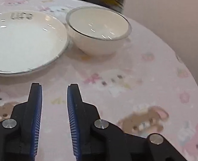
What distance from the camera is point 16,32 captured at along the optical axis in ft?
1.181

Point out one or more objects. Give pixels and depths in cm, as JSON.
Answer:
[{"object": "pink cartoon cloth", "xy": [142, 81], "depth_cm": 32.7}]

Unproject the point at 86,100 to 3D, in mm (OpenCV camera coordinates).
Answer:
(-19, 30, 279)

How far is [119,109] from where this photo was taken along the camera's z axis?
0.278 m

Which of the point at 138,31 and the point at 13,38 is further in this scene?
the point at 138,31

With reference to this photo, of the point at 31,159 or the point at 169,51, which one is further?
the point at 169,51

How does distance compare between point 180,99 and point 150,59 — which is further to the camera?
point 150,59

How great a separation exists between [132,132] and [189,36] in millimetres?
357

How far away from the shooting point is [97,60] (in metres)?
0.341

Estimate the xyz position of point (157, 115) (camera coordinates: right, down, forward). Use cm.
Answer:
(9.5, 5.8, 28.2)

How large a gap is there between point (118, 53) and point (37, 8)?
10.25 inches

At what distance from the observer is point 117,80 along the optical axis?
12.52 inches

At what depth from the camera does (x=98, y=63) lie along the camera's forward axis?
33.8 centimetres

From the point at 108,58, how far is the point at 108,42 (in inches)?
2.78

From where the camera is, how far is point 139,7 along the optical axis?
0.580m

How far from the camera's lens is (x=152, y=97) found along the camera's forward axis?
0.306 metres

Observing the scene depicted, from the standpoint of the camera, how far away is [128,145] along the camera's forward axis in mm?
79

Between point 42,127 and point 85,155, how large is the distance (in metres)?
0.177
